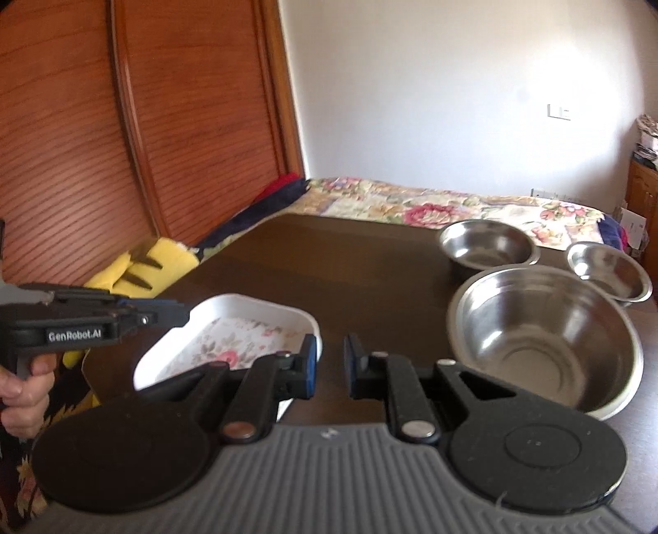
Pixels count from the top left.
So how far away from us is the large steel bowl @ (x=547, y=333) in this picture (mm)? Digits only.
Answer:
242
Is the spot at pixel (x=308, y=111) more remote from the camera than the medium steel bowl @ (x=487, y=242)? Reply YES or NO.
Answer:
YES
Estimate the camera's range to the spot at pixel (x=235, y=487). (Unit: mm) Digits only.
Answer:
40
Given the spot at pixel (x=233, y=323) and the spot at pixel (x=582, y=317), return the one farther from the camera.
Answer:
spot at pixel (x=233, y=323)
